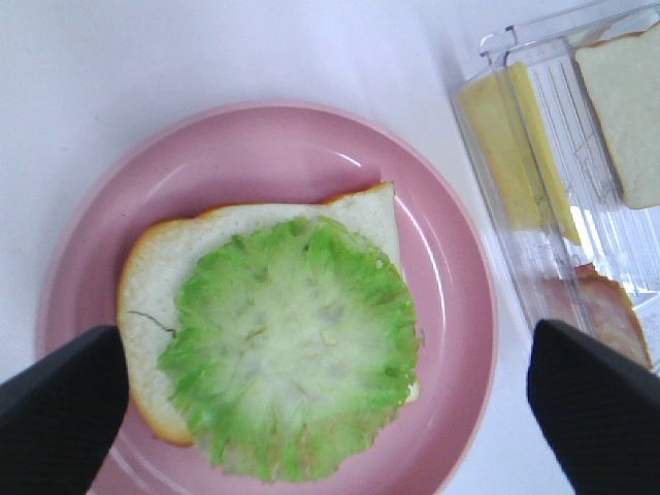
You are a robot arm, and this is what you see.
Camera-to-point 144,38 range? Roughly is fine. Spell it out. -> Two hundred thirty-two millimetres
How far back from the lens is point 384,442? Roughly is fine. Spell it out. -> Two hundred fifty-nine millimetres
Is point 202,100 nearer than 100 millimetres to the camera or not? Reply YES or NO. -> NO
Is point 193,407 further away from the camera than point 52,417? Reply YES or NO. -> YES
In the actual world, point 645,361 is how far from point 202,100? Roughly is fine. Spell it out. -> Two hundred thirty-three millimetres
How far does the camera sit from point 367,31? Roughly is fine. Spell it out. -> Two hundred seventy-five millimetres
